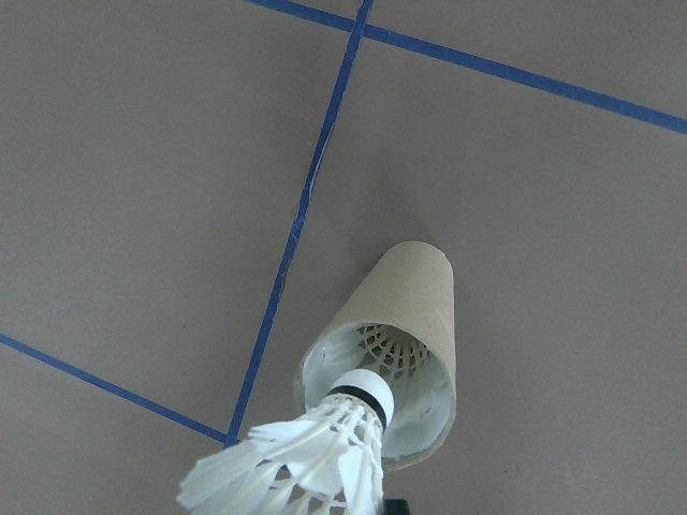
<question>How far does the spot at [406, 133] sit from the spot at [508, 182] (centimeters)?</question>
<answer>Best guess: 9.0 centimeters.</answer>
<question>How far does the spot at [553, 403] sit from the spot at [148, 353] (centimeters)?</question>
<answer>Best guess: 37.8 centimeters.</answer>
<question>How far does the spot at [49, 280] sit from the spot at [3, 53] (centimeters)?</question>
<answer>Best guess: 22.1 centimeters.</answer>
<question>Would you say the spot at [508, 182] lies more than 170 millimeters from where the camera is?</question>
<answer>yes</answer>
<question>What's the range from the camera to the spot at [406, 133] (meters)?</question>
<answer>Roughly 0.409 meters from the viewpoint.</answer>
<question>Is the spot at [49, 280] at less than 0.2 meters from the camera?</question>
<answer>no</answer>
